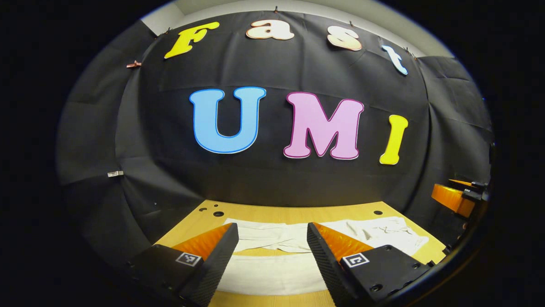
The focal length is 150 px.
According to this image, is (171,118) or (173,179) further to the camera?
(173,179)

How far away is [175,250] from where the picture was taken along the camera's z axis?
0.214 feet

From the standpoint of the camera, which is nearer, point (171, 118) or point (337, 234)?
point (337, 234)

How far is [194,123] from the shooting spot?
56.8cm

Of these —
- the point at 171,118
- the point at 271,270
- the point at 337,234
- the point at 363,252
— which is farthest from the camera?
the point at 171,118

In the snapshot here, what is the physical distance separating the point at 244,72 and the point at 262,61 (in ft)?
0.305

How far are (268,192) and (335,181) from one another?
0.321 m

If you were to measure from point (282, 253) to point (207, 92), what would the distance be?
0.756 meters

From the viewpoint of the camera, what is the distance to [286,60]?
0.513 metres

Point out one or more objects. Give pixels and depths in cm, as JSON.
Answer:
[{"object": "black booth wall", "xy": [274, 174], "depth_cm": 63.2}, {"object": "wooden table", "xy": [265, 213], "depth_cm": 66.4}]

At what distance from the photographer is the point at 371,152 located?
573 mm

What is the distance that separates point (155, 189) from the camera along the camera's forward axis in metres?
0.606

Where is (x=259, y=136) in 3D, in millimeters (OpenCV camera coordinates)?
(-51, -80, 583)

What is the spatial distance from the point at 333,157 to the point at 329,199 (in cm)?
25.5

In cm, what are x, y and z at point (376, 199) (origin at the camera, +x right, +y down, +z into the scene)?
(59.2, 29.1, 64.9)

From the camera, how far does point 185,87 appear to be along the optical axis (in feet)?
1.755

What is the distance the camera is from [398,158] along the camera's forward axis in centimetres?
56.8

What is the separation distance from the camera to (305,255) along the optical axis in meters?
0.354
